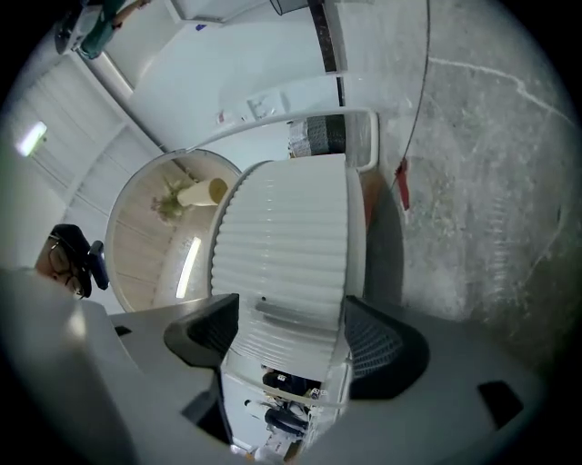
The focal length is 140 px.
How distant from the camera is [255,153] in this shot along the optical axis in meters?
1.708

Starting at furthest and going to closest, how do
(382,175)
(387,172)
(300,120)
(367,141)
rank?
(300,120) > (367,141) > (382,175) > (387,172)

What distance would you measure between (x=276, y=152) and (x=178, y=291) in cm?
276.4

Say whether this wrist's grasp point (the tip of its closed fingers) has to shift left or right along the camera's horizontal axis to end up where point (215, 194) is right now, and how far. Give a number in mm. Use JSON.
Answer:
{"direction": "left", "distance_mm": 255}

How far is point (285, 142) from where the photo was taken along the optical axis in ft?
4.857

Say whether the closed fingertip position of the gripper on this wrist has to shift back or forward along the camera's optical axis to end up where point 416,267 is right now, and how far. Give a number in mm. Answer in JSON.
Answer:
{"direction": "back", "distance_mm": 24}

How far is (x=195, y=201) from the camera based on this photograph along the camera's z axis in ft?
1.490

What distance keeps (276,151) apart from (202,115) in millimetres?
1056

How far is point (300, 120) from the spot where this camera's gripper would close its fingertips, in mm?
1236

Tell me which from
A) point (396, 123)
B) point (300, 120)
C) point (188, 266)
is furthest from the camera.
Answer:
point (188, 266)

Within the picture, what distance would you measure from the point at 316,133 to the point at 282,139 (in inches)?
30.37

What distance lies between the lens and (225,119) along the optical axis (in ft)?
3.397

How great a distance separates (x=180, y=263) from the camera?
2209 millimetres

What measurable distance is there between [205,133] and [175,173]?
1.162m

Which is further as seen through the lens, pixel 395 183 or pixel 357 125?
pixel 357 125

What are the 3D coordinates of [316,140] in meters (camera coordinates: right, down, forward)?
(0.182, -0.673, 0.887)

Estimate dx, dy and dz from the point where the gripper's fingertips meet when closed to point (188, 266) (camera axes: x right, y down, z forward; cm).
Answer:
(-186.2, 57.7, 202.3)

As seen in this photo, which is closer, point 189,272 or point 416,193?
point 416,193

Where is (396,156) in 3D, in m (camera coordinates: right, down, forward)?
(0.120, -0.086, 0.121)

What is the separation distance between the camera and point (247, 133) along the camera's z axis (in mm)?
1413

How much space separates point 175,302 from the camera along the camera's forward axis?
2.124m

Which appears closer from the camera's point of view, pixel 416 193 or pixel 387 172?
pixel 416 193

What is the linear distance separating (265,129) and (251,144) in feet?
1.067

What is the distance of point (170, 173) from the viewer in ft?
6.376

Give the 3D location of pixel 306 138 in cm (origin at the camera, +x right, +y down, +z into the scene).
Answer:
(11.4, -67.6, 87.4)

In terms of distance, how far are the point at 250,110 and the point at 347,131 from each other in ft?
2.783

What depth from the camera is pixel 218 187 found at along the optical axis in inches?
17.22
